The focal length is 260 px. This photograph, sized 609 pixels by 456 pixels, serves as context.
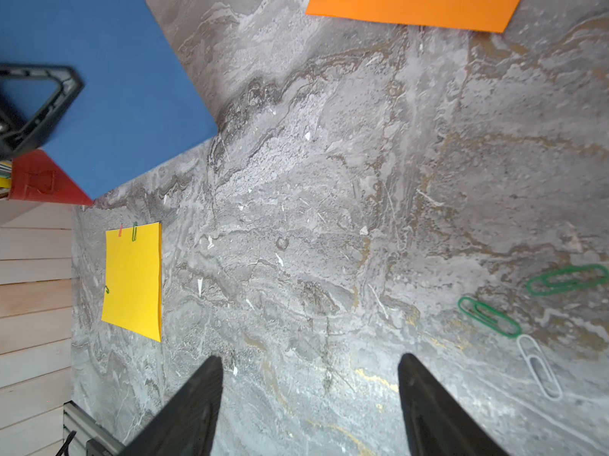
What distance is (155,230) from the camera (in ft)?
1.201

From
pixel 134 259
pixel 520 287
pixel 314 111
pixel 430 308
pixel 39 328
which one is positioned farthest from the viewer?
pixel 39 328

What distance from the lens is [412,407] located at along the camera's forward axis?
83 mm

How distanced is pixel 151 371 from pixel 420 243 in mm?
397

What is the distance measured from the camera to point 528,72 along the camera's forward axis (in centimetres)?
12.3

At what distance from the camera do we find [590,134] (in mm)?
110

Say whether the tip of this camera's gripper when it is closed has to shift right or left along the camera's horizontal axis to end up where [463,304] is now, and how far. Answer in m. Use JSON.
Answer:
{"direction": "right", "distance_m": 0.084}

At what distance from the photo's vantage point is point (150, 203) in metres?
0.384

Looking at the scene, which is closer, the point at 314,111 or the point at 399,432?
the point at 399,432

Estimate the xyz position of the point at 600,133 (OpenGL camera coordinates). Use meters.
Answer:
(0.131, 0.039, -0.108)

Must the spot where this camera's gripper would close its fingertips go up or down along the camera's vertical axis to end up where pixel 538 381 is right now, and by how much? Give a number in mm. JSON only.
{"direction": "down", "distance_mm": 19}

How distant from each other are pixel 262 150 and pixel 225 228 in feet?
0.286

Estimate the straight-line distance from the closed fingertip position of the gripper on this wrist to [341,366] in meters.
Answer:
0.101

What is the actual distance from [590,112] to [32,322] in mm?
918

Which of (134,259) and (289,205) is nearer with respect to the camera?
(289,205)

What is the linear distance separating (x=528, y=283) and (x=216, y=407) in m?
0.147

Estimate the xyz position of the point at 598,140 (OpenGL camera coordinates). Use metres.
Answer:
(0.131, 0.037, -0.108)

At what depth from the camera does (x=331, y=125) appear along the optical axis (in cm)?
19.4

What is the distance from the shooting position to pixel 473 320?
0.136 m

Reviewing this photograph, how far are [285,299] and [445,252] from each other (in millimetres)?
130

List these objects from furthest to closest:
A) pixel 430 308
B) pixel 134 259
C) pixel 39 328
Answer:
pixel 39 328 > pixel 134 259 > pixel 430 308

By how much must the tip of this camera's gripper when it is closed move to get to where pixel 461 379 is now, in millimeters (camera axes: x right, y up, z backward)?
(83, -28, -42)

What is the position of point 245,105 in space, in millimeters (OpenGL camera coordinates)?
(-59, 115, -257)

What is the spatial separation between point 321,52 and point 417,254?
164mm

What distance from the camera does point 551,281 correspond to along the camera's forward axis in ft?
0.383

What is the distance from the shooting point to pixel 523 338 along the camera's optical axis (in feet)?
0.402

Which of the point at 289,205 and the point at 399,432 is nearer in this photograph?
the point at 399,432
